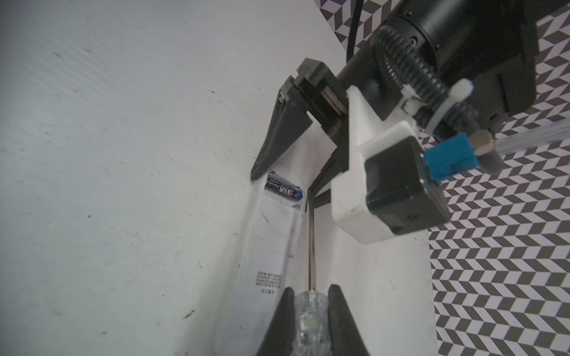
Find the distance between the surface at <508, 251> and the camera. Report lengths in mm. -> 435 mm
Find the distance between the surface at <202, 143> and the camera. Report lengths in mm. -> 163 mm
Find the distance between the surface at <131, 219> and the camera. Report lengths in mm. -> 121 mm
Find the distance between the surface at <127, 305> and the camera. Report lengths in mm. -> 111 mm
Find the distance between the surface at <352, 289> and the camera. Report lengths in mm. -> 259 mm
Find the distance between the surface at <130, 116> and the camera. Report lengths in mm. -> 132 mm
